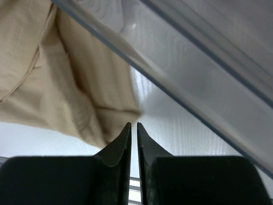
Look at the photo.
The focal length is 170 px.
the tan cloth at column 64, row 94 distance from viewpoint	15.7 centimeters.
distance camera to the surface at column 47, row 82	15.7 centimeters.
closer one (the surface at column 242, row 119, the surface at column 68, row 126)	The surface at column 242, row 119.
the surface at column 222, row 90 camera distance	12.8 centimeters.
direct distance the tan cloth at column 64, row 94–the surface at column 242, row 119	15.8 centimeters.
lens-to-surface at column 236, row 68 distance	11.9 centimeters.
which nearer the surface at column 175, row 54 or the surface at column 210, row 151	The surface at column 175, row 54.
